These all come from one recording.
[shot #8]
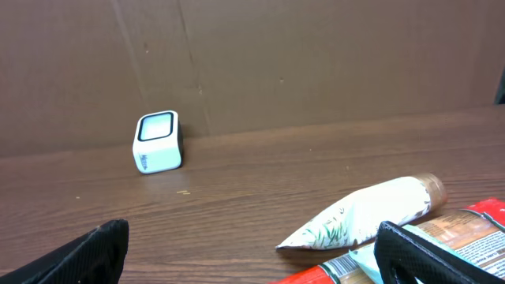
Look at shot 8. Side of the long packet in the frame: right.
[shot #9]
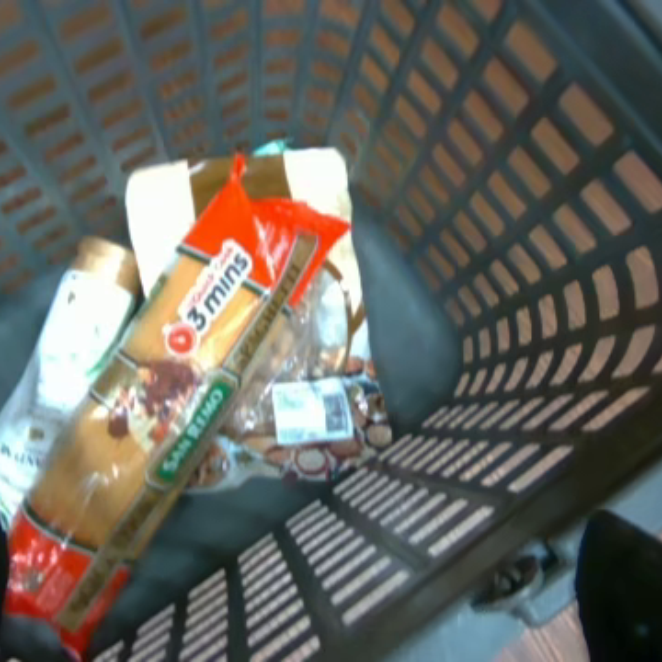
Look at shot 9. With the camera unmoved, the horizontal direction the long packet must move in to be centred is right.
